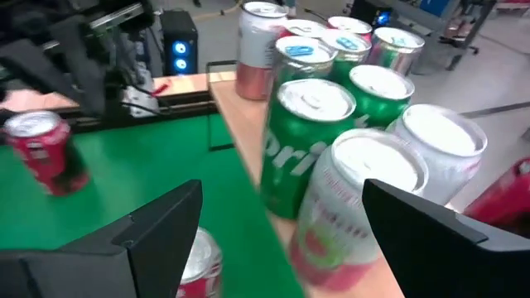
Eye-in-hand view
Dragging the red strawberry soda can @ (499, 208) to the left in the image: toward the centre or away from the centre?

toward the centre

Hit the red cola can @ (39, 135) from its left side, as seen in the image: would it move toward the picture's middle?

yes

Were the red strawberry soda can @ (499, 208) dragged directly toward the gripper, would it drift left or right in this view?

left

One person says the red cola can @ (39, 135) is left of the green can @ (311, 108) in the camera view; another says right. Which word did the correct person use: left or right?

left

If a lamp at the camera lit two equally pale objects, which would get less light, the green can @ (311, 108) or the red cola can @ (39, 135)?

the red cola can

